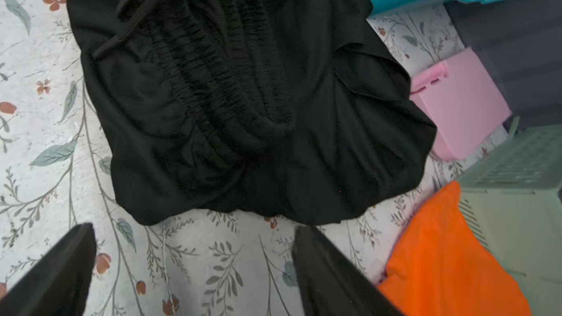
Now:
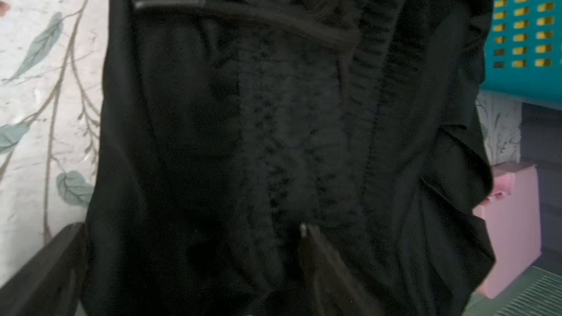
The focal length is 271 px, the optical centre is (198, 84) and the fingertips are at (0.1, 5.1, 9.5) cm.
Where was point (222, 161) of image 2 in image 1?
[169, 105]
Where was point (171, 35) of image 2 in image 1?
[116, 60]
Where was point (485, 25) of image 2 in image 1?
out of view
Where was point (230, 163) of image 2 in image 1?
[174, 104]
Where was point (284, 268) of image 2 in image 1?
[229, 147]
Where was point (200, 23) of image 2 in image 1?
[125, 45]
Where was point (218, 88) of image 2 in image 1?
[147, 71]
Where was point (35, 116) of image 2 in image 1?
[78, 135]
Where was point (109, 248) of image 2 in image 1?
[126, 179]
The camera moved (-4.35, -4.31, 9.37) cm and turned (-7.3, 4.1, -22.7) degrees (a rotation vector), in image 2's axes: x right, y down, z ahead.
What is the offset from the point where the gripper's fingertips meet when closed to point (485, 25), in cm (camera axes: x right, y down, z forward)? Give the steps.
In image 1: out of view, so can't triangulate
Depth ~ 20.0 cm
Right of the camera ~ 21.2 cm
Down from the camera ~ -4.1 cm
From the fingertips = (right, down, depth) - fingertips = (21.2, -4.1, 20.0) - (0.1, 5.1, 9.5) = (21.1, -9.2, 10.5) cm
Is that point where the fingertips would close? no
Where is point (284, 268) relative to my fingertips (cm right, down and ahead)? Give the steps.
In image 1: (229, 147)
Lens distortion: small
With the camera's turn undone = (229, 147) rotated by (7.3, -4.1, 22.7) degrees = (190, 115)
Shift in y = 115 - 268 = -153 px
Pixels from centre = 115 - 84 = 31 px
Depth = (focal length * move down - pixels from centre * move ahead) / shift = (271 * (-4.31) - 31 * 9.37) / (-153) = (-1168.01 - 290.47) / (-153) = -1458.48 / (-153) = 9.5 cm
Right of the camera ~ 3.0 cm
Down from the camera ~ 6.0 cm
From the fingertips = (right, down, depth) - fingertips = (3.0, 6.0, 9.5) - (0.1, 5.1, 9.5) = (2.9, 0.9, 0.0) cm
Is that point where the fingertips would close? maybe
